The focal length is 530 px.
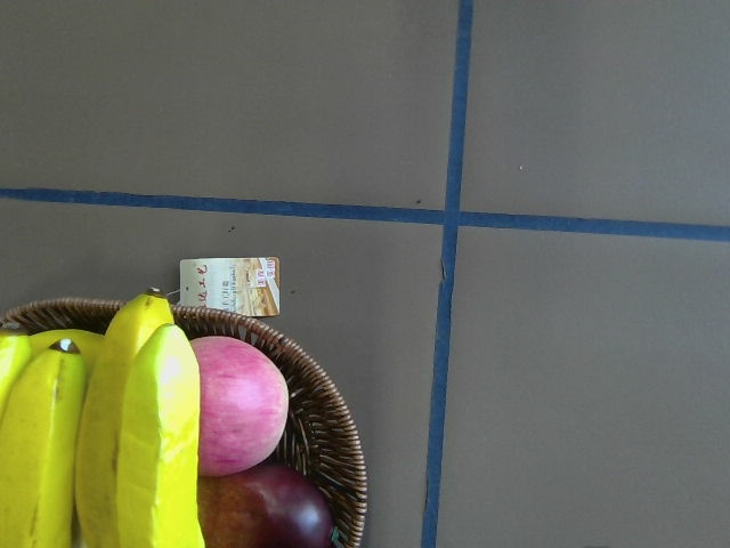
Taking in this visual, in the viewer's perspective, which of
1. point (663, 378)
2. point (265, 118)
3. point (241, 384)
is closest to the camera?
point (241, 384)

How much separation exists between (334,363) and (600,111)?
9.97 inches

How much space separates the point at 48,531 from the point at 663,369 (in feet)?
1.249

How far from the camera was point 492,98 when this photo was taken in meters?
0.369

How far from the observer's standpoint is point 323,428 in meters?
0.354

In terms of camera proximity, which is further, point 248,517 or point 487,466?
point 487,466

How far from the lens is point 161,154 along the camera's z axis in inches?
15.56

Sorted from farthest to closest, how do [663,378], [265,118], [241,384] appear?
[265,118], [663,378], [241,384]

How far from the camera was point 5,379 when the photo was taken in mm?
297

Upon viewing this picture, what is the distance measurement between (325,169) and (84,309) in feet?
0.620

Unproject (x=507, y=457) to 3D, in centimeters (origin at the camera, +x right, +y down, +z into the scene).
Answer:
(9.6, 12.6, 36.0)

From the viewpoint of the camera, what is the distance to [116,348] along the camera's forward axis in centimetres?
30.6

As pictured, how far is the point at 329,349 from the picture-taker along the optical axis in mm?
376

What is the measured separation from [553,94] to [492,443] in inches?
9.62

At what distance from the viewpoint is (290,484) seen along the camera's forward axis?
0.323m

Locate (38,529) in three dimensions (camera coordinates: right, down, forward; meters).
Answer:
(-0.171, 0.134, 0.273)

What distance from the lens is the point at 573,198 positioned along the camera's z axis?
1.183 feet

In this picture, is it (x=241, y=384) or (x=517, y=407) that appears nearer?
(x=241, y=384)

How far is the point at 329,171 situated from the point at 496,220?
0.406 feet

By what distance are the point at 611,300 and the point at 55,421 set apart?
0.348m

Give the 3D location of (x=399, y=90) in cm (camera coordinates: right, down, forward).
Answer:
(2.4, -13.0, 37.7)

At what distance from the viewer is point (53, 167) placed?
1.328ft

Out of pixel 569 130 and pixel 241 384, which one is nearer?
pixel 241 384
